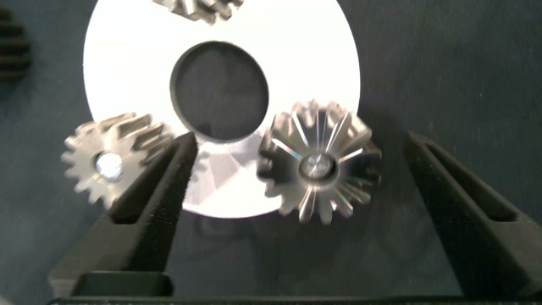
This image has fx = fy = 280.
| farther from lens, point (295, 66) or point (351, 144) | Point (295, 66) |
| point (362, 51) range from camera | 0.133 meters |
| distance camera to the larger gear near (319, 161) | 0.101 meters |
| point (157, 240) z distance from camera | 0.084 meters |
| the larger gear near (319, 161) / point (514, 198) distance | 0.127 meters |
